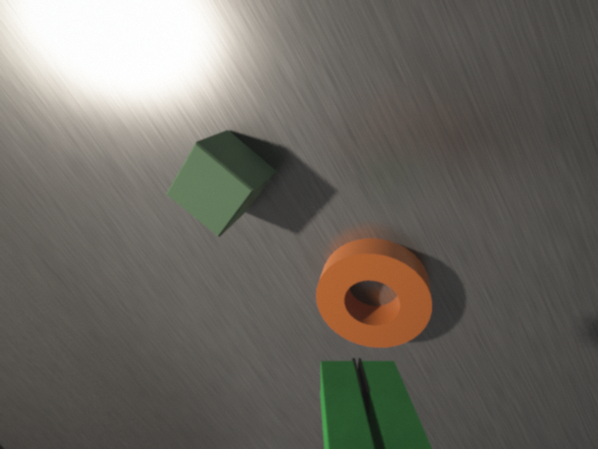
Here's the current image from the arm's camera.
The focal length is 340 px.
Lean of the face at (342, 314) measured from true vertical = 89°
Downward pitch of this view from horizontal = 61°
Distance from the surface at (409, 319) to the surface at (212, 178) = 13.6 cm
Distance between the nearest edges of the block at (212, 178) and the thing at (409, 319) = 5.9 cm
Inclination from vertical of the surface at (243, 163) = 0°
